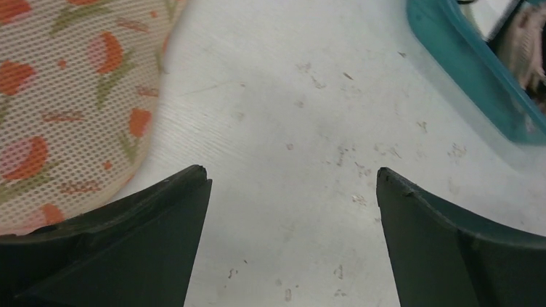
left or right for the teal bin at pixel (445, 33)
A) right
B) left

A

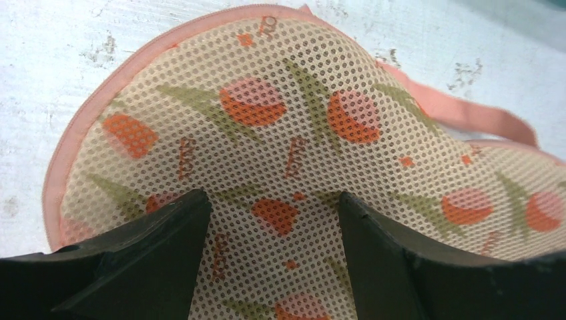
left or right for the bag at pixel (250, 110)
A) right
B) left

B

